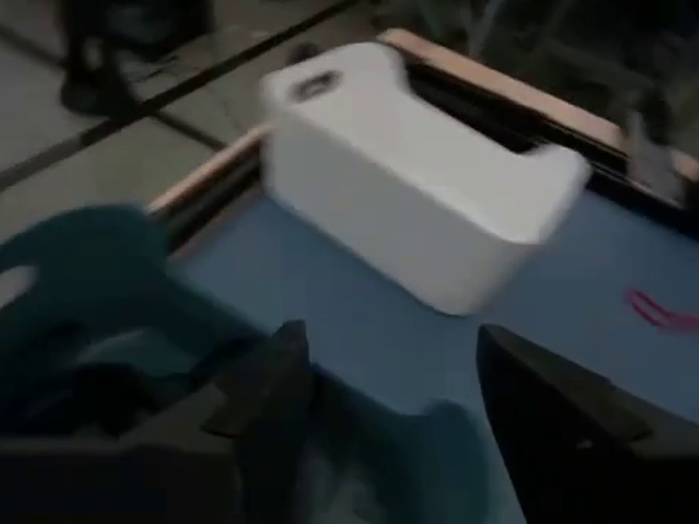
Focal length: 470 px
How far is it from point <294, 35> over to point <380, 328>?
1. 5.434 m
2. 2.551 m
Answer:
2
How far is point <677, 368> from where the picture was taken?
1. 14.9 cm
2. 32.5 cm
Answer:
2
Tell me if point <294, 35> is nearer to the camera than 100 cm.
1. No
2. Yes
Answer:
1
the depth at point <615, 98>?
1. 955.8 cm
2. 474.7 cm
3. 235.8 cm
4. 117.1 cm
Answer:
3
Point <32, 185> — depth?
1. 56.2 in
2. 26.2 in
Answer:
1
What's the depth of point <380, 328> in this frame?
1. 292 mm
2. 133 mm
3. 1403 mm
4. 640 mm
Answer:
1
